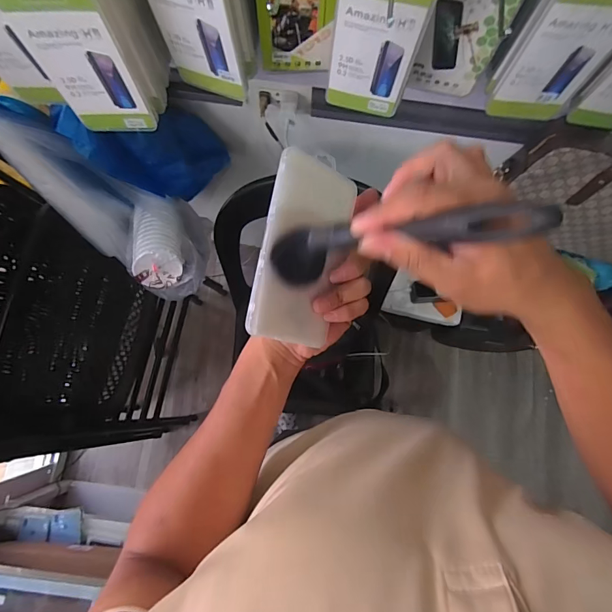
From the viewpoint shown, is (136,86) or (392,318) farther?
(392,318)

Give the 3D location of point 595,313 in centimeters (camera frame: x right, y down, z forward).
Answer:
(19.8, 0.5, 25.8)

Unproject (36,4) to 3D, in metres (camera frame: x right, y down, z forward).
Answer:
(-0.245, -0.274, 0.344)

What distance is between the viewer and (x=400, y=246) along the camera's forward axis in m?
0.247

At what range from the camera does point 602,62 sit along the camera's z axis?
0.403 meters

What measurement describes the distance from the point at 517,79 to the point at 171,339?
3.375ft

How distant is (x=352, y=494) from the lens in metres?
0.239

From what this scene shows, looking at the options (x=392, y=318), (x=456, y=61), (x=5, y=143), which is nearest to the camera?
(x=456, y=61)

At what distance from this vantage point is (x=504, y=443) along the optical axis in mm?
1320

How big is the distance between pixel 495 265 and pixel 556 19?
0.308m

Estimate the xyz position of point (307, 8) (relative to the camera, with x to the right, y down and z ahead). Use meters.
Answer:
(0.002, -0.323, 0.411)

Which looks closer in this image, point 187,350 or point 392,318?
point 187,350

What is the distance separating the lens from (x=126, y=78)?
420 mm

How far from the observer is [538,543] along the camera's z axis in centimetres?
18.9

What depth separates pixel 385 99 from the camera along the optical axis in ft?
1.484

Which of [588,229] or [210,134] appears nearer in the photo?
[588,229]

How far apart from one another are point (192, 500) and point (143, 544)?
4.9 cm

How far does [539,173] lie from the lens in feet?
2.020

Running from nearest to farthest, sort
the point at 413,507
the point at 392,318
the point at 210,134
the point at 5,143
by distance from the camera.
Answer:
1. the point at 413,507
2. the point at 5,143
3. the point at 210,134
4. the point at 392,318

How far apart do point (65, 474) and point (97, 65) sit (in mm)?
1277

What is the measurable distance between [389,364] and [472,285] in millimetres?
1186

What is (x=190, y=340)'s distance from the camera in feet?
3.885

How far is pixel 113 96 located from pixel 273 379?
365 millimetres
